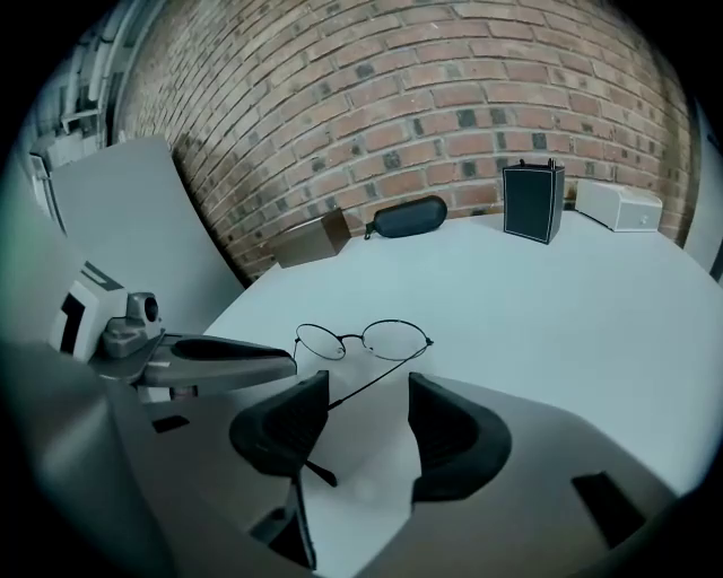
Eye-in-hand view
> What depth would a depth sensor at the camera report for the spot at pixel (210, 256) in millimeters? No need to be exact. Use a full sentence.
The range from the camera to the spot at pixel (210, 256) is 563 millimetres.
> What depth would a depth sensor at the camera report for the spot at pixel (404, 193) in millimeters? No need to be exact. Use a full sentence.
The range from the camera to the spot at pixel (404, 193) is 392 millimetres.
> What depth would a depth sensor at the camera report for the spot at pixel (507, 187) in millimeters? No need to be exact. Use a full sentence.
The range from the camera to the spot at pixel (507, 187) is 206 millimetres.
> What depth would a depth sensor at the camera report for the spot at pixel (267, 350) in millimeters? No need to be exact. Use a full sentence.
The range from the camera to the spot at pixel (267, 350) is 128 millimetres.
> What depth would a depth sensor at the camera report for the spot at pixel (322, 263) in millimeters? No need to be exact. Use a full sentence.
The range from the camera to the spot at pixel (322, 263) is 409 millimetres.
